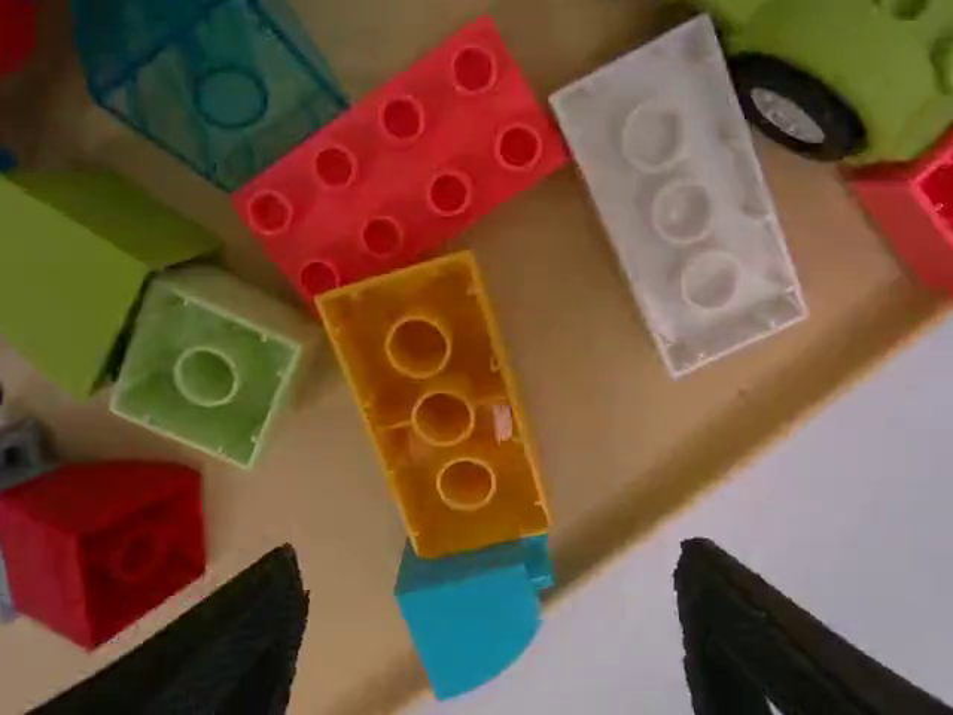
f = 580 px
If the aim is to nudge the white block at (x=652, y=125) so it ends up further from the car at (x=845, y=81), should the gripper contact the white block at (x=652, y=125) on its right or left side from the camera's perspective? Answer: right
Does moving the green block at (x=216, y=356) a short way to the left in the image take it farther from the white block at (x=652, y=125)? Answer: yes
Which way would you flick the car, right or left from the camera's view, to widen its gap to the red block at (x=100, y=536)? Answer: right
Turning the picture 90 degrees anticlockwise into portrait, which half would hold the red block at (x=100, y=536), the bottom or top? Answer: bottom
Looking from the bottom of the picture upward, is the red block at (x=100, y=536) seen earlier than the car? Answer: yes
After turning this image 90 degrees to the right, is the green block at (x=216, y=356) in the bottom or top half? Answer: top
